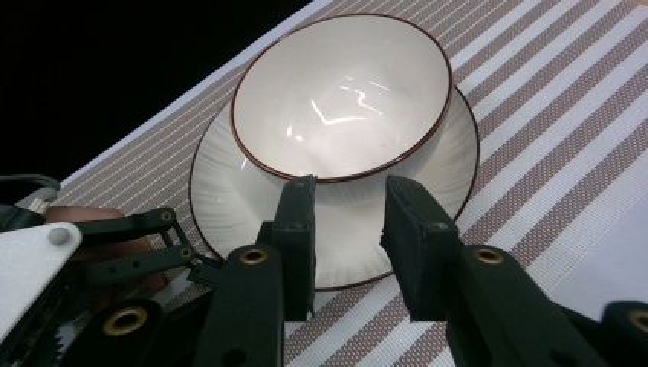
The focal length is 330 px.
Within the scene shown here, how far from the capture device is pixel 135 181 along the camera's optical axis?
0.902 feet

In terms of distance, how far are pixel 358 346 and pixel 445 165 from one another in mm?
111

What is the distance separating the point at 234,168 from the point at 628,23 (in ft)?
0.980

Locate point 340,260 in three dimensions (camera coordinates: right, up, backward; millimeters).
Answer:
(10, -43, -187)

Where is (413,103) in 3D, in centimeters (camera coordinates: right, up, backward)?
(5.1, 4.5, -18.8)

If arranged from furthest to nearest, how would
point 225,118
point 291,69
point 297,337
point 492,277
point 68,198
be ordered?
point 68,198 → point 225,118 → point 291,69 → point 297,337 → point 492,277

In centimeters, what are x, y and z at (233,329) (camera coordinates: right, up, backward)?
(-1.4, -2.3, -5.2)

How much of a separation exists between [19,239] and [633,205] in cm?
26.6

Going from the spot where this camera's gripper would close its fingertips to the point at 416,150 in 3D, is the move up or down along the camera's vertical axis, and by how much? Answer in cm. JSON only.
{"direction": "up", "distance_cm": 2.0}

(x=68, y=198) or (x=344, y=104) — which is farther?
(x=68, y=198)

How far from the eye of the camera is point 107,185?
281 mm

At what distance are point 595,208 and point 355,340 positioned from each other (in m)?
0.147

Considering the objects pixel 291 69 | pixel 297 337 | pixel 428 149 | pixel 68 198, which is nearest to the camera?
pixel 428 149

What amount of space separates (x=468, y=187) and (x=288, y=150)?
10.6 centimetres

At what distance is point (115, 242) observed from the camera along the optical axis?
0.571 feet

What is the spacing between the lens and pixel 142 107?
34.2cm

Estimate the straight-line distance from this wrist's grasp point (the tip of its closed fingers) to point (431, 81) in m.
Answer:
0.096

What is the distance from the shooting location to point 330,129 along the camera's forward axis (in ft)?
0.696

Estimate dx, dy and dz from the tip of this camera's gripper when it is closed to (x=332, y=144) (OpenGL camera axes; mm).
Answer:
(-3, 31, -97)

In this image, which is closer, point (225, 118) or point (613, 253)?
point (613, 253)

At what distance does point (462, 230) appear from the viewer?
189mm

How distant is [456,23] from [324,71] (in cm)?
14.4

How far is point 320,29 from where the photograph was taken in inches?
7.83

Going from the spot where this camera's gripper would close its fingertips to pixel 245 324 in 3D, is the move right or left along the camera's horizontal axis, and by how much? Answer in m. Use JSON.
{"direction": "left", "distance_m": 0.021}

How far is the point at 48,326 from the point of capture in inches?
5.42

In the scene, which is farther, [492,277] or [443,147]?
[443,147]

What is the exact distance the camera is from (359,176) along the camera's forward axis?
137mm
